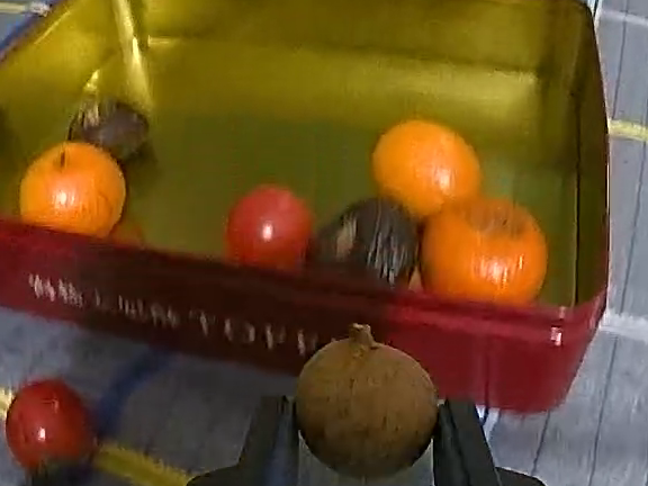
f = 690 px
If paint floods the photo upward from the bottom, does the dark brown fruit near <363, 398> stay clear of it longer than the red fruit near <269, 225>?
no

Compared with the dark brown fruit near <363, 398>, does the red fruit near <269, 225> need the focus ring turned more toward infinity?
yes

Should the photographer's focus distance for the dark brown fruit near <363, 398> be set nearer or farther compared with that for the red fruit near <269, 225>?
nearer

